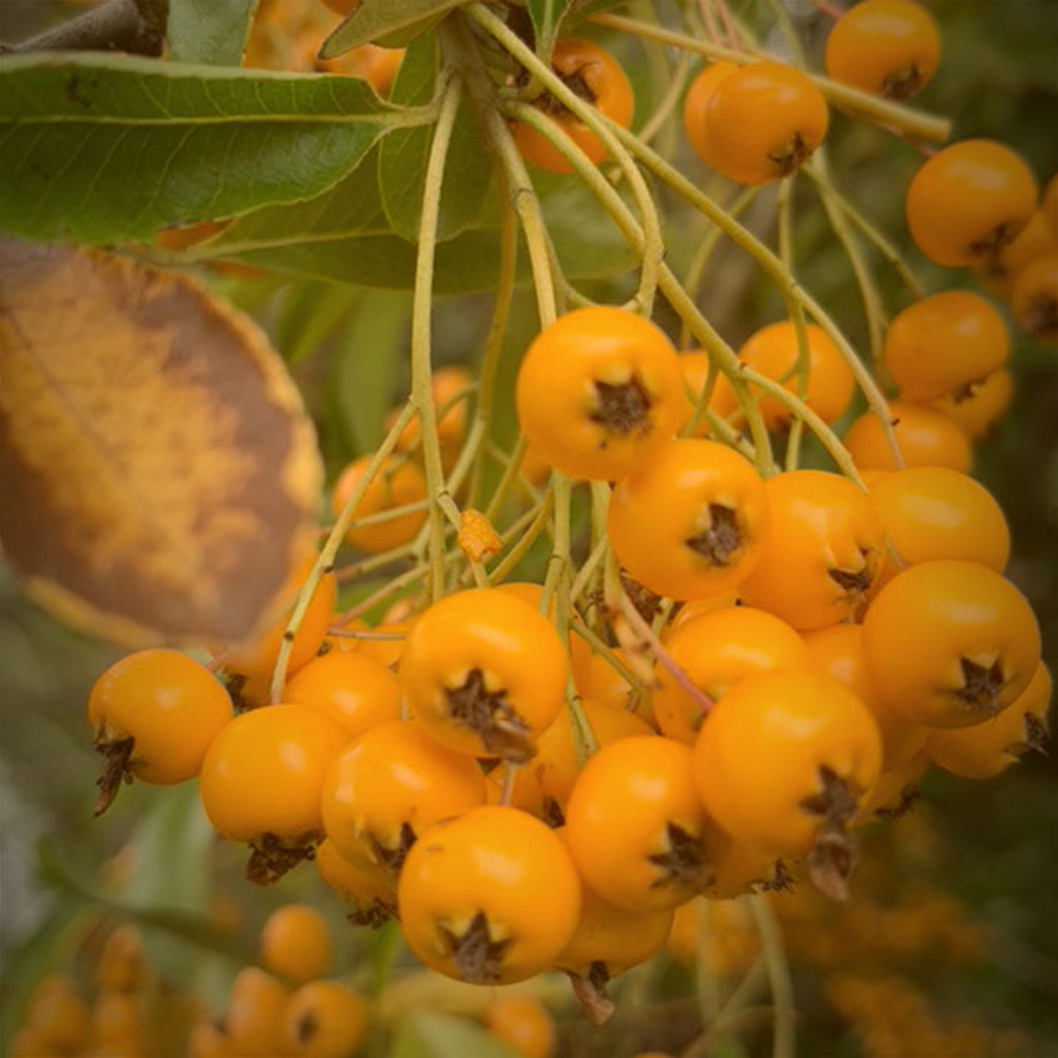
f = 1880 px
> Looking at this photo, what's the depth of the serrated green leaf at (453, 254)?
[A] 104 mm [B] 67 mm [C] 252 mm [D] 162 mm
A
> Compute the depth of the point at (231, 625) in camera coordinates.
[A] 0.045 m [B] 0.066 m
B
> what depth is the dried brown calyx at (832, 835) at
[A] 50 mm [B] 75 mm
B
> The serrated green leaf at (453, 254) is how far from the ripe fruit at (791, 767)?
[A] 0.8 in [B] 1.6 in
B
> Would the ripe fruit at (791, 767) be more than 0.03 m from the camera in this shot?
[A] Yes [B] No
A
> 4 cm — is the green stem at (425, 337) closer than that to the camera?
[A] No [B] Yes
A
